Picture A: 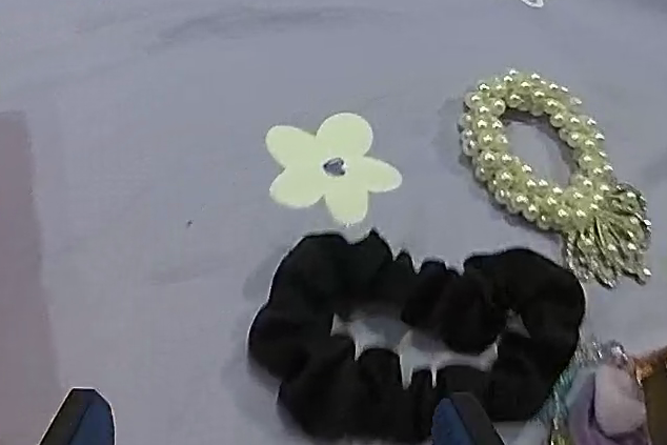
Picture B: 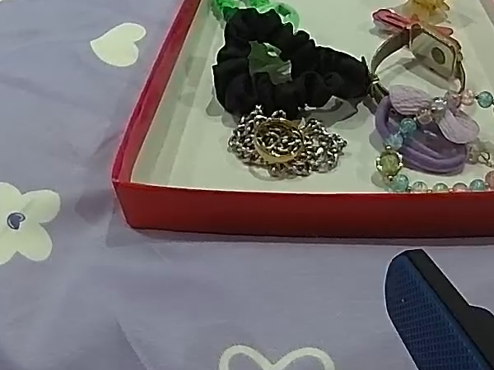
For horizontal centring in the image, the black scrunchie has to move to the left.
